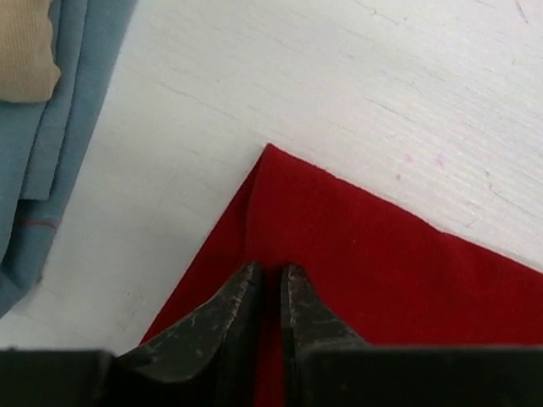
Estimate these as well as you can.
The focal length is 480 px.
Question: distance from camera to the spot at (118, 140)? Reply in plain English.
Answer: About 167 mm from the camera.

Question: Please verify whether the lens is less than 29 mm from the spot at (207, 368). (Y/N)
Answer: N

Question: Give the 3D distance separating the spot at (207, 368) and the spot at (118, 140). Reply in plain English.
Answer: I get 115 mm.

